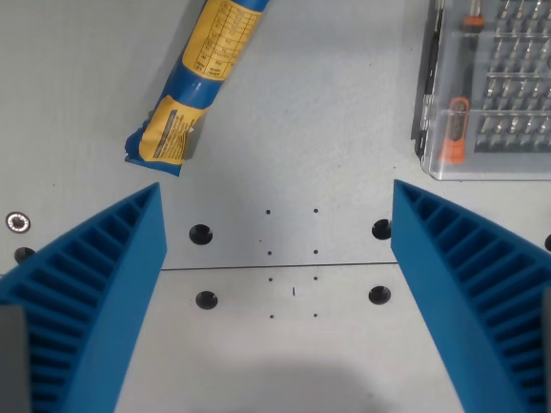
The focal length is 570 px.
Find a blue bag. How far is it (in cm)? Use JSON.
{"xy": [205, 65], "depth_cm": 35.3}
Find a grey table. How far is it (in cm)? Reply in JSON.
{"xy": [318, 109], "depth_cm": 40.5}
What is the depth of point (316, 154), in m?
0.421
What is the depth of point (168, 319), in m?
0.482
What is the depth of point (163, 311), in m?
0.478
